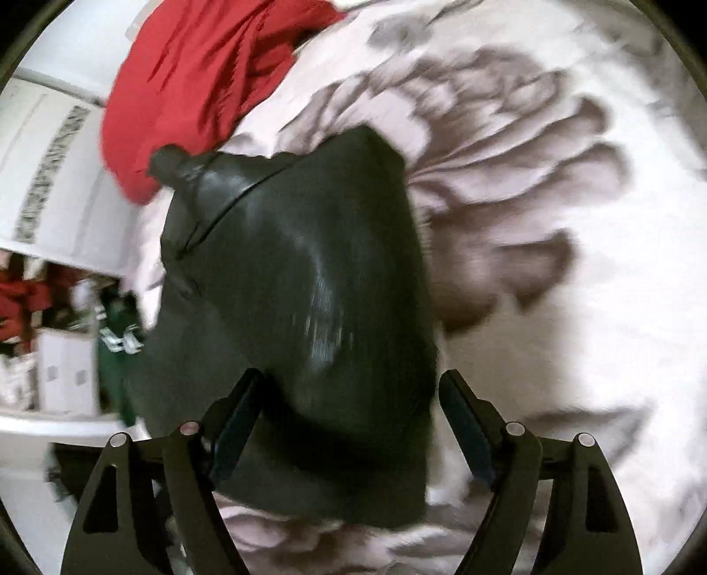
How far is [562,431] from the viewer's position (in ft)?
0.555

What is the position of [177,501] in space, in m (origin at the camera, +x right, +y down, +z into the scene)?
(-0.040, 0.046, 0.039)

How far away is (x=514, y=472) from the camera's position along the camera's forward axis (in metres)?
0.051

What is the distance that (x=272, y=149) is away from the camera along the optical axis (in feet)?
1.653

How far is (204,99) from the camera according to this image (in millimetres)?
465

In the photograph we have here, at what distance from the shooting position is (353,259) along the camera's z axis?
5.10 inches

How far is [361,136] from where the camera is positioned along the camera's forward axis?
0.155m

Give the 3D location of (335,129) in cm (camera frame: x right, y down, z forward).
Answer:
(-3.0, -31.9, 43.2)

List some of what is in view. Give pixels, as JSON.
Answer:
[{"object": "patterned bedspread", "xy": [551, 220]}, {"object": "red garment", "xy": [191, 78]}]

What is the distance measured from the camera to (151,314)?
0.617 m

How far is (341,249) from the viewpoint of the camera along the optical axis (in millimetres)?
130
